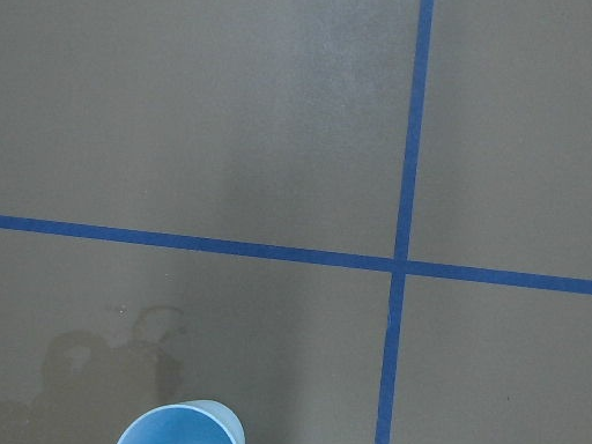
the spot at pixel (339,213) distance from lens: 40.0 cm.
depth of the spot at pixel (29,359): 39.1 cm.
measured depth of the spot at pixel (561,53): 41.2 cm.
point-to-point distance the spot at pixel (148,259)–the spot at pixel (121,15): 20.1 cm.
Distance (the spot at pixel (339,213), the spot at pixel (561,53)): 20.7 cm.
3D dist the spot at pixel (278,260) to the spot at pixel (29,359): 20.1 cm.
